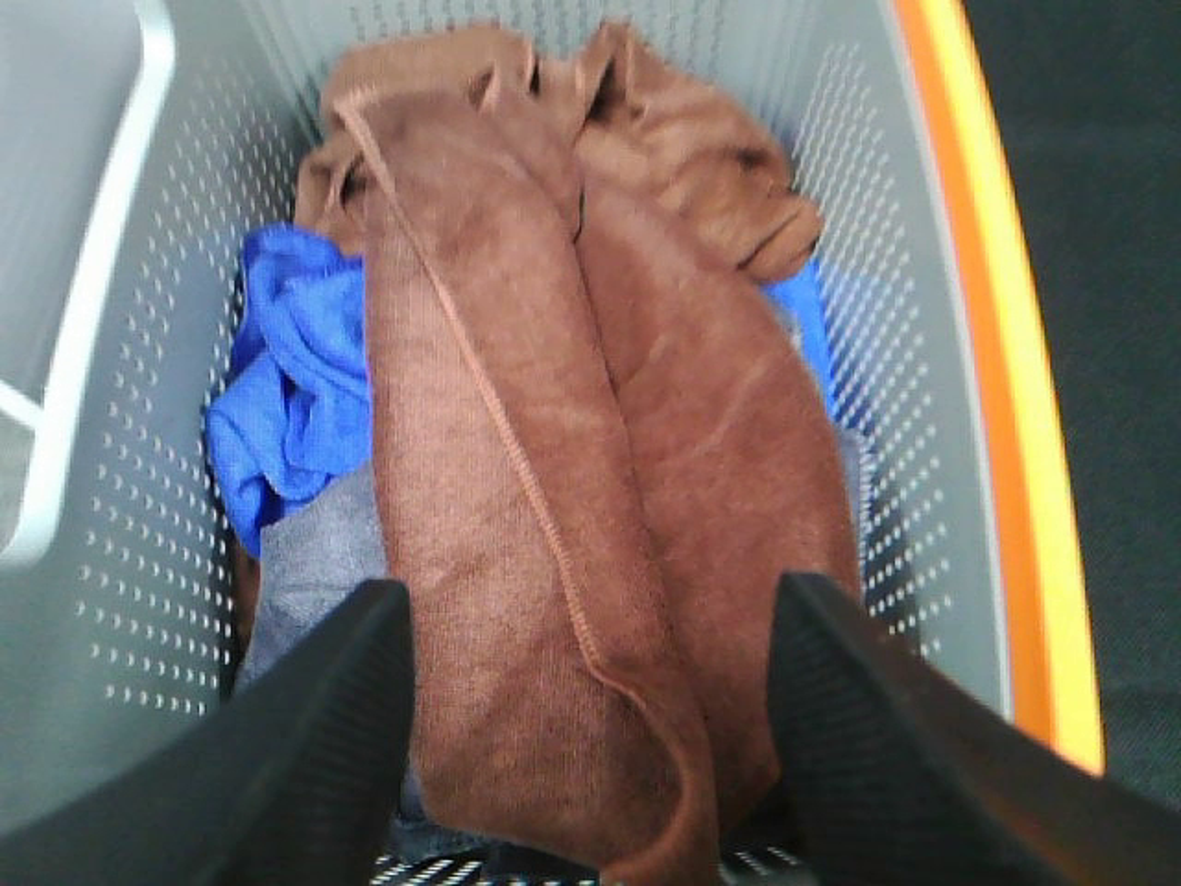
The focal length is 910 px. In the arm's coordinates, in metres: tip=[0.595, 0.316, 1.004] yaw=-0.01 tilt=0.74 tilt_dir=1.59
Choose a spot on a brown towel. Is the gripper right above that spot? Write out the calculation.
Brown towel: at (604, 447)
Where the gripper would land: (586, 706)
Offset right in the picture ≈ 0.005 m
Offset up in the picture ≈ 0.089 m
Picture right, in the arm's axes = (cos(yaw), sin(yaw)) = (cos(-0.01), sin(-0.01)) = (1.000, -0.010)
Picture up, in the arm's axes = (-sin(yaw), cos(yaw)) = (0.010, 1.000)
Move = offset right × picture right + offset up × picture up = 0.005 × (1.000, -0.010) + 0.089 × (0.010, 1.000) = (0.006, 0.089) m
Goal = tip + move = (0.595, 0.316) + (0.006, 0.089) = (0.601, 0.405) m
Length of the move = √(0.006² + 0.089²) = 0.089 m
Lined up (within 0.02 m)? 0.089 ≥ 0.02, so no
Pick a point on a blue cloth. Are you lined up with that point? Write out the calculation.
Blue cloth: at (288, 425)
Where the gripper would land: (586, 706)
Offset right in the picture ≈ -0.115 m
Offset up in the picture ≈ 0.104 m
Picture right, in the arm's axes = (cos(yaw), sin(yaw)) = (cos(-0.01), sin(-0.01)) = (1.000, -0.010)
Picture up, in the arm's axes = (-sin(yaw), cos(yaw)) = (0.010, 1.000)
Move = offset right × picture right + offset up × picture up = -0.115 × (1.000, -0.010) + 0.104 × (0.010, 1.000) = (-0.114, 0.105) m
Goal = tip + move = (0.595, 0.316) + (-0.114, 0.105) = (0.481, 0.421) m
Length of the move = √((-0.114)² + 0.105²) = 0.155 m
Lined up (within 0.02 m)? 0.155 ≥ 0.02, so no
